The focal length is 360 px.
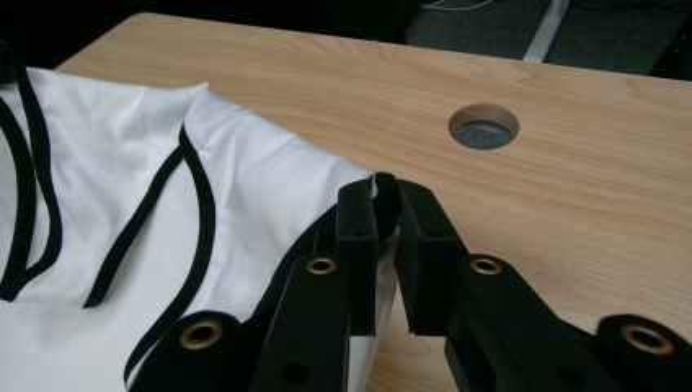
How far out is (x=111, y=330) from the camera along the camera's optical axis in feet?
0.723

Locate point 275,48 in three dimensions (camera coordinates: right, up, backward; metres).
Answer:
(-0.078, 0.164, -0.393)

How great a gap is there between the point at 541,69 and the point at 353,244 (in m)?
0.287

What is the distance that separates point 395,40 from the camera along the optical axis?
1.528 meters

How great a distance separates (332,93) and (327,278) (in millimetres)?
276

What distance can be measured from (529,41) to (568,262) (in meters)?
1.500

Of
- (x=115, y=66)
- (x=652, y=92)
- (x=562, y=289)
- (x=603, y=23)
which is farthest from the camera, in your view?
(x=603, y=23)

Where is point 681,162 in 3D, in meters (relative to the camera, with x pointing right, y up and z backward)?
(0.204, 0.020, -0.214)

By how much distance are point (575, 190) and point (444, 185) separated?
0.078 metres

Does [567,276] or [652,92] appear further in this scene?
[652,92]

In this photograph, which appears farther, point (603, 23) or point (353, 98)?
point (603, 23)

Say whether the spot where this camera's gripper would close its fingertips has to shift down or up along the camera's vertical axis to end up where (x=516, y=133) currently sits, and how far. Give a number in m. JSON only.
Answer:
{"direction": "up", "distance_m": 0.052}

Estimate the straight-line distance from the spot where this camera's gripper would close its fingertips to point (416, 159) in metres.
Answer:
0.155

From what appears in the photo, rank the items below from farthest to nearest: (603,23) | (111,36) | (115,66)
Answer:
(603,23), (111,36), (115,66)

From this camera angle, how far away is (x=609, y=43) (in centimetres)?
130.4

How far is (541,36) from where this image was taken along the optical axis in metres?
1.382

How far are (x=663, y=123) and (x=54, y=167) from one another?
43.5 cm

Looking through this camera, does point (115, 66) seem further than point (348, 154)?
Yes

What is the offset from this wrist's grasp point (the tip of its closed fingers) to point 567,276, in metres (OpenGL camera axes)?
(0.110, -0.037, -0.076)

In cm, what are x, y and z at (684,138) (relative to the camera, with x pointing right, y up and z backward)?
(21.5, 3.7, -22.4)

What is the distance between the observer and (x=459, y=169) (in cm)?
24.5

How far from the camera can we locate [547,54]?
1.337 meters

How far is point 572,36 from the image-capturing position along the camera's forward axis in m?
1.372

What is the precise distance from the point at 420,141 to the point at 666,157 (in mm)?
152

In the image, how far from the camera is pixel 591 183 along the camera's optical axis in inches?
8.58

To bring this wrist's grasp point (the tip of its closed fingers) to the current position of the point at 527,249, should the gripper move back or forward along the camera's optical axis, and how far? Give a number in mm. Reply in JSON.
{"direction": "forward", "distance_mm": 89}

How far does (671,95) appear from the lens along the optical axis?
0.245m
